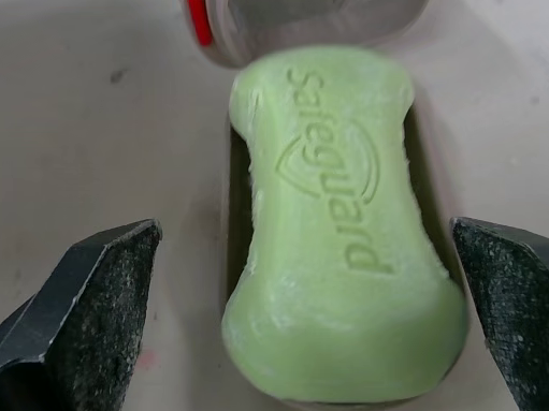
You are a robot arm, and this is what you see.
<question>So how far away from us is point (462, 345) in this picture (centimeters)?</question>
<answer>Estimated at 7.4 cm.</answer>
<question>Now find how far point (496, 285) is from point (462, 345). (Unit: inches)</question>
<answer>About 0.6 in, straight-line.</answer>
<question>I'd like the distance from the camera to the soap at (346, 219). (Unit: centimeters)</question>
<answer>The soap at (346, 219) sits about 8.3 cm away.</answer>
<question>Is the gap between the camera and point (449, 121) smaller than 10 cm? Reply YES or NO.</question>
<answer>NO.</answer>
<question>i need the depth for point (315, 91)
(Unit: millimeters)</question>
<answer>100 mm from the camera.</answer>
